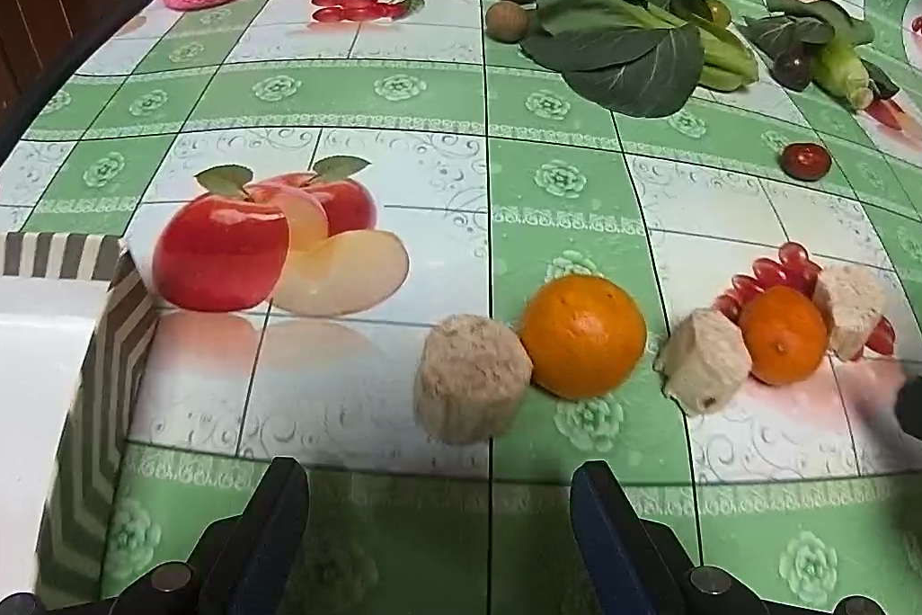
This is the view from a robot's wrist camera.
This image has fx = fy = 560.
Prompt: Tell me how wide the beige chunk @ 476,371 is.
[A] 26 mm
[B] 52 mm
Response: A

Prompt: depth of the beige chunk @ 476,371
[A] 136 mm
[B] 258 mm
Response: A

